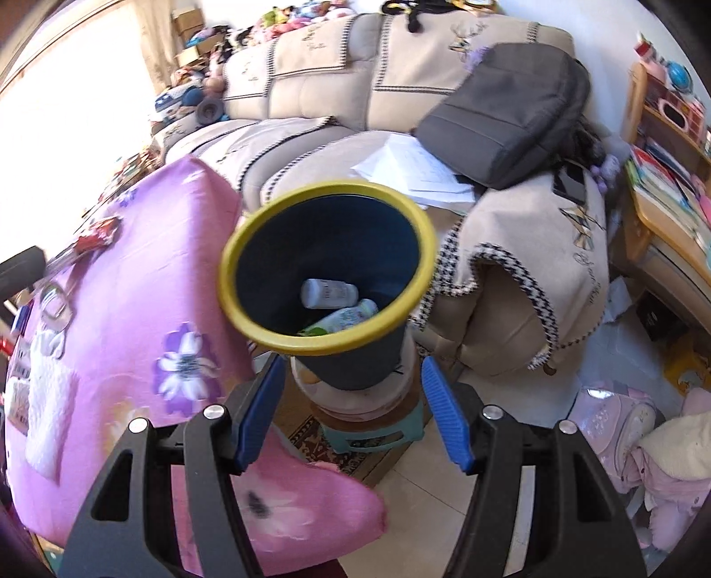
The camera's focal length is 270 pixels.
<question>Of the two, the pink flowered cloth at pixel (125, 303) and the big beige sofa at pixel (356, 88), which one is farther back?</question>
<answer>the big beige sofa</answer>
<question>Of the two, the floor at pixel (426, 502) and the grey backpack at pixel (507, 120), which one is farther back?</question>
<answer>the floor</answer>
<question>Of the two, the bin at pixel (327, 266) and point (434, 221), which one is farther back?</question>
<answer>point (434, 221)</answer>
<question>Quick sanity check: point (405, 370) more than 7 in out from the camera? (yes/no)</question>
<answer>yes</answer>
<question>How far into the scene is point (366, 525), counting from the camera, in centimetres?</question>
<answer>about 14.3 cm</answer>
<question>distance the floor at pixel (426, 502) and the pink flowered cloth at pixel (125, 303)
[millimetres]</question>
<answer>about 828 mm</answer>
